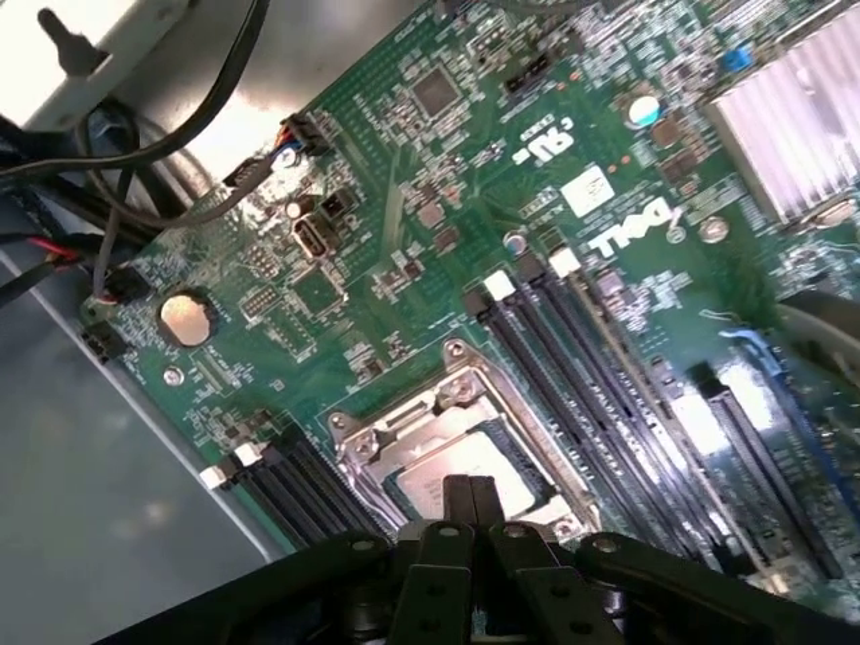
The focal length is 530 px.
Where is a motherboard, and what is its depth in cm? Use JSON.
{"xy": [524, 261], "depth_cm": 16.2}
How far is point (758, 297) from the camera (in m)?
0.173
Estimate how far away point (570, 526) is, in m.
0.204
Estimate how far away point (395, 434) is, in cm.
20.2
